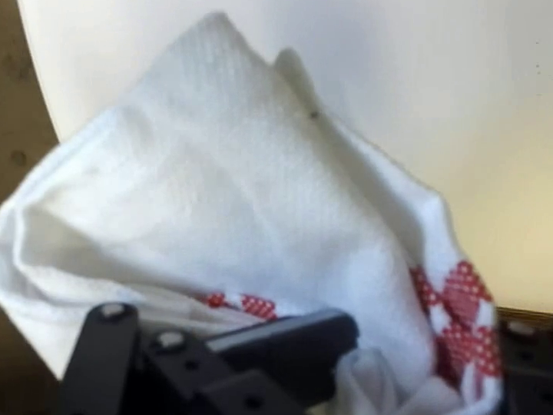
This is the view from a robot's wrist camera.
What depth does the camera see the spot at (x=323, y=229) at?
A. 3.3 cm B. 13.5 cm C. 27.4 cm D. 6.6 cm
B
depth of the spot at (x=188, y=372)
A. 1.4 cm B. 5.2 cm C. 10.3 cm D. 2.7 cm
C
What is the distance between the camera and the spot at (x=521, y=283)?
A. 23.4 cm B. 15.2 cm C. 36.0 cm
C
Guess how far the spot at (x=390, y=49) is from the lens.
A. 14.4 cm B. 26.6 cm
B
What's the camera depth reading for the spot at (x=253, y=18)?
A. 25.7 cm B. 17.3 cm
A
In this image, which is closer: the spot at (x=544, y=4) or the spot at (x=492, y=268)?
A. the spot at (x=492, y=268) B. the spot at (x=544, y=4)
B
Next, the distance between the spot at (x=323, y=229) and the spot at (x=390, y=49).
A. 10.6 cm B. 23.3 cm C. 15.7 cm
C
